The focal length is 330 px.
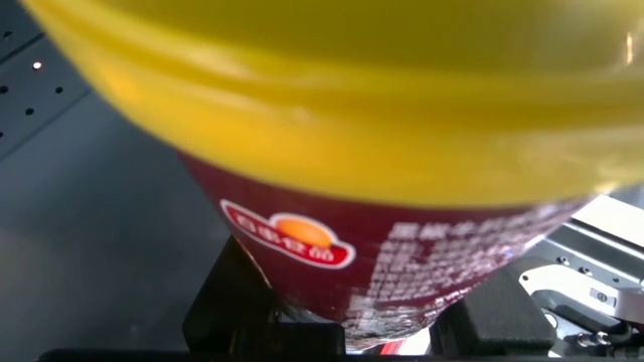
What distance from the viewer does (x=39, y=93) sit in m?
0.234

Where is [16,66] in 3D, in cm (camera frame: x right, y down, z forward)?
(-20.1, -7.8, 21.5)

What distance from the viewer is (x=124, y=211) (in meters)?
0.233

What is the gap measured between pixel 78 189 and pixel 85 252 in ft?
0.154

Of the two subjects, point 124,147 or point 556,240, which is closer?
point 124,147

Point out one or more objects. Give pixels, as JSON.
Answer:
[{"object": "yellow lid", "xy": [423, 111]}]

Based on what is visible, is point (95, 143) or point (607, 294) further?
point (607, 294)

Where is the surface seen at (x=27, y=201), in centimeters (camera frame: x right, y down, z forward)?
(-20.2, 1.1, 22.3)

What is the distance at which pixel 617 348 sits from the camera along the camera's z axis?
347mm

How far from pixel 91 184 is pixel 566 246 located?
1.713 ft

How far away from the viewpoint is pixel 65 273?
0.696 feet

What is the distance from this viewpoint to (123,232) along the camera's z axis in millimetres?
228

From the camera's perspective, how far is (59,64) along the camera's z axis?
23.7 centimetres

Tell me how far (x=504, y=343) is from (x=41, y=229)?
27.2 cm

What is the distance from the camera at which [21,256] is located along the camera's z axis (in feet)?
0.691

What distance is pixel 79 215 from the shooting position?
22.6 centimetres

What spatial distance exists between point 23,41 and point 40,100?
0.042 m
